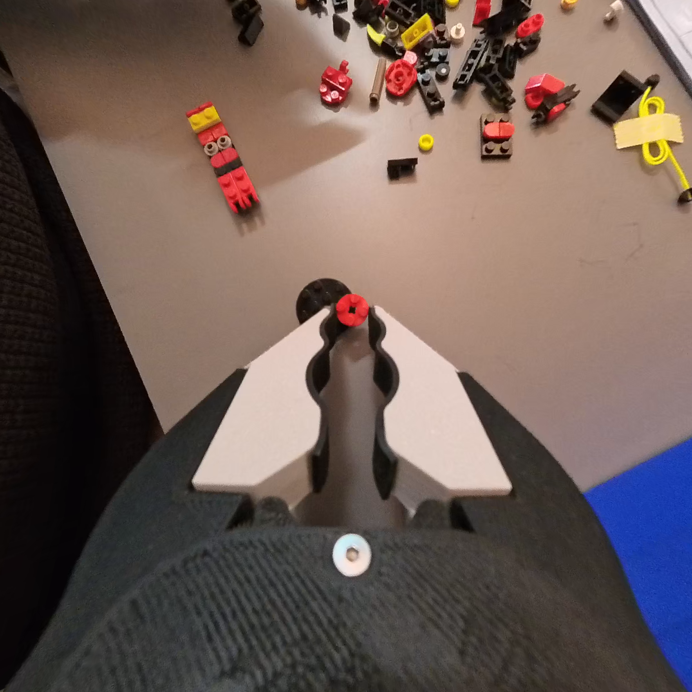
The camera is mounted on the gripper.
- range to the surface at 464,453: 70 mm
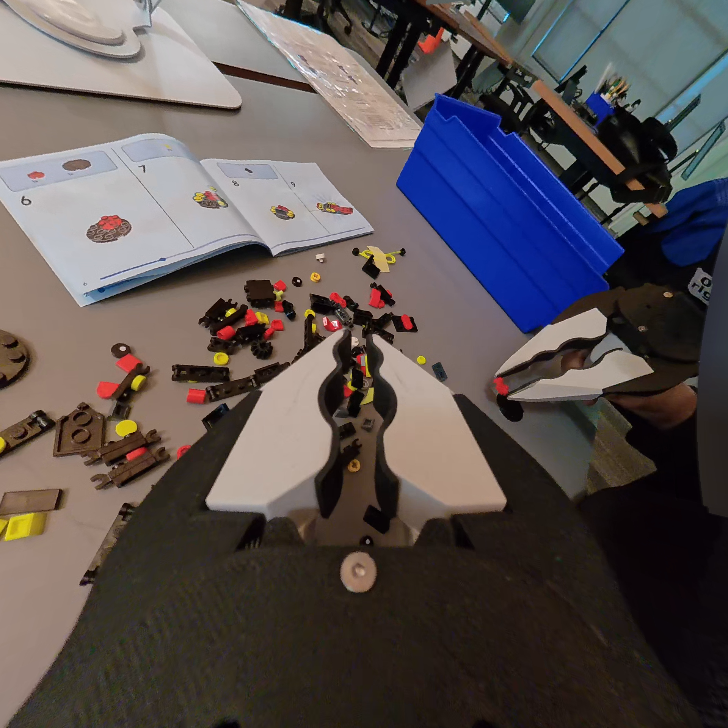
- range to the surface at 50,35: 236 mm
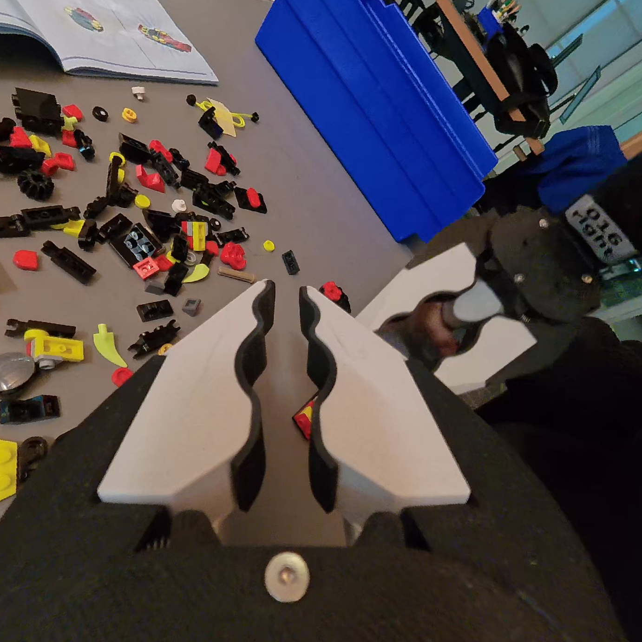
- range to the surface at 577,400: 374 mm
